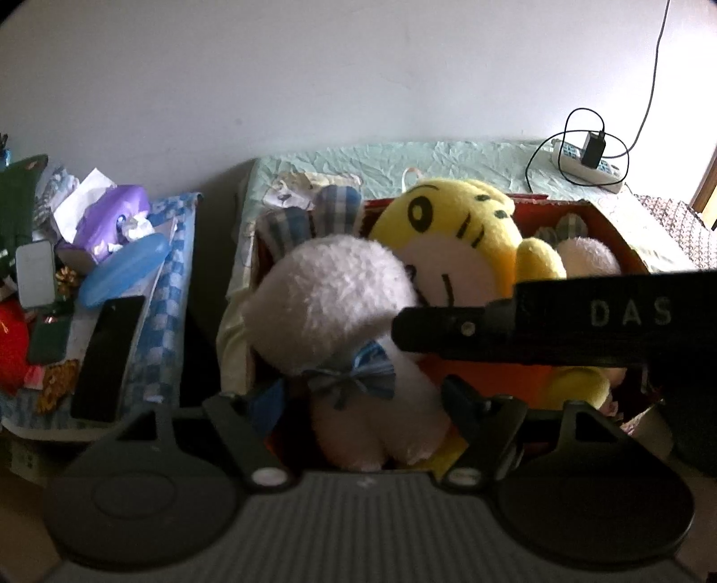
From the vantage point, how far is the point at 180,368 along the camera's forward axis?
30.5 cm

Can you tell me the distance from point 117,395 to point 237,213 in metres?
0.421

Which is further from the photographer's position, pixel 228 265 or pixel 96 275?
pixel 228 265

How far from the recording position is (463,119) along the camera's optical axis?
0.568 meters

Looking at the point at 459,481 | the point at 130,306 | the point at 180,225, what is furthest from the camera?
the point at 180,225

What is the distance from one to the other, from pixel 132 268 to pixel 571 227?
483mm

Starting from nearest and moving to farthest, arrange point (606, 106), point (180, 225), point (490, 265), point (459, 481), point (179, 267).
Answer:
point (459, 481)
point (490, 265)
point (179, 267)
point (180, 225)
point (606, 106)

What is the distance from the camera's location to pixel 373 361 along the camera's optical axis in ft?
0.431

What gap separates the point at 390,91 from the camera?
0.506 metres

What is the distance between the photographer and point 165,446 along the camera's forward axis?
0.063m

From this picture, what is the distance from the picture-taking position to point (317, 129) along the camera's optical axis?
534 millimetres

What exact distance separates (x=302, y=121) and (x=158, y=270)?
1.141 feet

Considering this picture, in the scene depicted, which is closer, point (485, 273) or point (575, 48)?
point (485, 273)

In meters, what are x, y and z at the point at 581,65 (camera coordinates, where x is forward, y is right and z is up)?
(0.478, 0.460, 0.505)

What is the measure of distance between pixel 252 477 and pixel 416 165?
541 millimetres

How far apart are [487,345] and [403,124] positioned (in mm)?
567

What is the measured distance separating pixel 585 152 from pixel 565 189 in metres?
0.104

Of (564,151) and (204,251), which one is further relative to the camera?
(204,251)

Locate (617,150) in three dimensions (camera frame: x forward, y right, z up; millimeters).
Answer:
(670, 690, 410)

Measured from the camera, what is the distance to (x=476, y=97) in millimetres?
535

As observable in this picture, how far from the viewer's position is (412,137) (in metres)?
0.580

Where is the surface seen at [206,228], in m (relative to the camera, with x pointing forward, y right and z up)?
(0.626, -0.339, 0.145)

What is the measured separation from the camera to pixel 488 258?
0.517 ft
